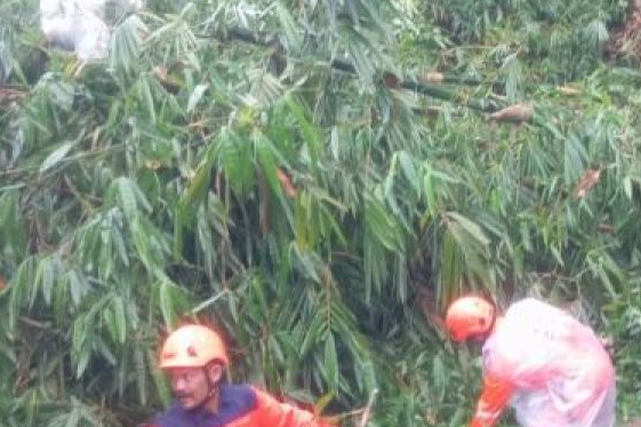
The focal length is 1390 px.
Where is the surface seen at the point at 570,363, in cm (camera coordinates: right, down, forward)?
(105, 63, 573)

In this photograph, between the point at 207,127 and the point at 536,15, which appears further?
the point at 536,15

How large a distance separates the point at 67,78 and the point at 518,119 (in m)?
2.46

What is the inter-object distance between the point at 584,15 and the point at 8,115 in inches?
225

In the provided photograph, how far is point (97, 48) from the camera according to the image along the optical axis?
639cm

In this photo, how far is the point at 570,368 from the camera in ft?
18.8

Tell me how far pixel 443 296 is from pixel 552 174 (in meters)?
1.15

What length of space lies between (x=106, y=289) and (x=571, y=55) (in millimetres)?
5503

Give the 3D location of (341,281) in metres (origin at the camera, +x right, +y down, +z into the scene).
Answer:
(0.09, 0.31, 6.32)

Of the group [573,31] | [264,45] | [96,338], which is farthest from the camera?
[573,31]

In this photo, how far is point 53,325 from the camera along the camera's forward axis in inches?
224

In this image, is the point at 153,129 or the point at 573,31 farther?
the point at 573,31

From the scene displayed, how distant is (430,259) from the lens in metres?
6.53

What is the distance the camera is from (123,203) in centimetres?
561

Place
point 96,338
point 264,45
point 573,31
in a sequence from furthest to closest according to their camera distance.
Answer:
point 573,31 → point 264,45 → point 96,338

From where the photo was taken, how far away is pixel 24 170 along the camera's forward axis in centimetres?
589

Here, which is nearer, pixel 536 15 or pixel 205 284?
pixel 205 284

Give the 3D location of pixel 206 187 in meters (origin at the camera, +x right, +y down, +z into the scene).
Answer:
(-0.47, -0.11, 5.75)

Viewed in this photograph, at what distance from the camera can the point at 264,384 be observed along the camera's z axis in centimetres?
581

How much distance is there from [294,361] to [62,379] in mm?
949

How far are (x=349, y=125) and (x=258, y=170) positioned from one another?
738mm

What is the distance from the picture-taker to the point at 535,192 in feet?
23.5

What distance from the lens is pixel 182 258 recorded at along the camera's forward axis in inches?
228
